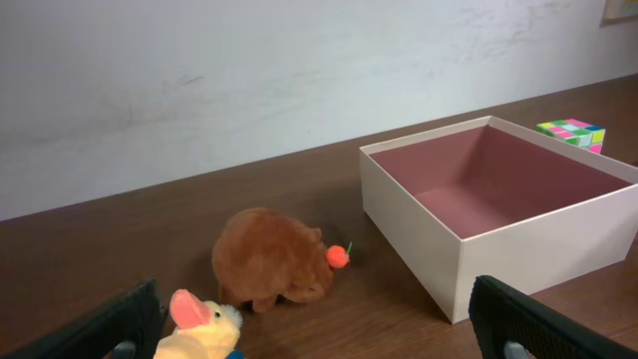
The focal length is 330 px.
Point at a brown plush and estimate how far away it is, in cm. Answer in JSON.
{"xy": [269, 249], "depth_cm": 28.3}
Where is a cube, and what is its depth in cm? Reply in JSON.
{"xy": [583, 135], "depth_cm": 42.9}
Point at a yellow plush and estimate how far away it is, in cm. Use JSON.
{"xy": [204, 337], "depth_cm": 24.1}
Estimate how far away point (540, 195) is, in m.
0.38
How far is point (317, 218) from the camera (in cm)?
43.3
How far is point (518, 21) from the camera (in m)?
0.65
